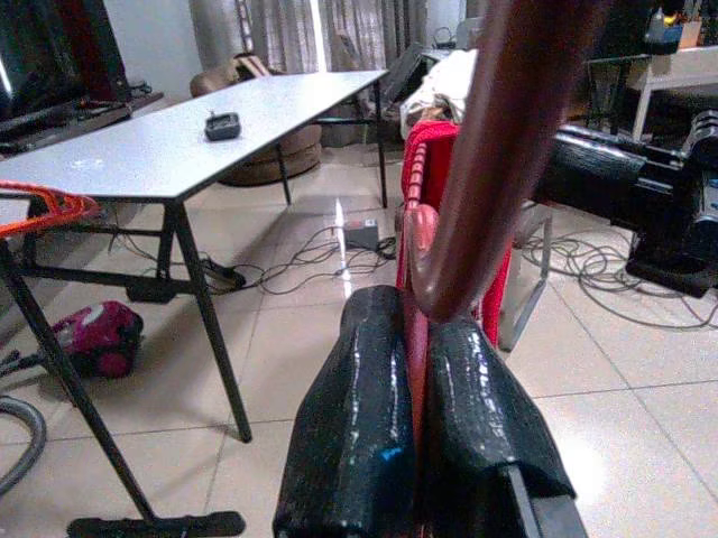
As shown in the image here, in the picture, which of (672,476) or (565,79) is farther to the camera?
(672,476)

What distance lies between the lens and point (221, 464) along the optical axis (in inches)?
40.70

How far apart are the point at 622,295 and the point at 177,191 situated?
1.33 m

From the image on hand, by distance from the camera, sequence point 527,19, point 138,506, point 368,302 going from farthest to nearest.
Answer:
point 138,506
point 368,302
point 527,19

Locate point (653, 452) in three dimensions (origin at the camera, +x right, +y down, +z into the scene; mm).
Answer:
(636, 408, 984)

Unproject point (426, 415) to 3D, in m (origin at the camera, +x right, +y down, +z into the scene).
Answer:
(0.009, 0.022, 0.065)

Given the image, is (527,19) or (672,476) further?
(672,476)

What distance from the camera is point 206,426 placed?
112.9 cm

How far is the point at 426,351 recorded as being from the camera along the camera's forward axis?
0.241ft

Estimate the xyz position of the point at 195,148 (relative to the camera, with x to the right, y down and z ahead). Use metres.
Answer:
(-0.364, -0.257, 1.002)

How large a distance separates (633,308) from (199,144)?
1307mm

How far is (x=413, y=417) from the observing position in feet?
0.22

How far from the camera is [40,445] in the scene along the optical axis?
1.09m

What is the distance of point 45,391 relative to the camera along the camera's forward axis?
1269 millimetres

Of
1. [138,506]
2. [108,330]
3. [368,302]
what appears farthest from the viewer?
[108,330]

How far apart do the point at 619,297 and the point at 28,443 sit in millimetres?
1696

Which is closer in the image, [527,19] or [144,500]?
[527,19]

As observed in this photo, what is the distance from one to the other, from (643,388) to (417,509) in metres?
1.30

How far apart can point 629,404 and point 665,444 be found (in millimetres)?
112

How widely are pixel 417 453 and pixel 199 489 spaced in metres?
1.10

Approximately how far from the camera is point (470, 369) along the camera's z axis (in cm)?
6.6

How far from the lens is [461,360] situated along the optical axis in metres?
0.07

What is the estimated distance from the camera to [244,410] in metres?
1.05
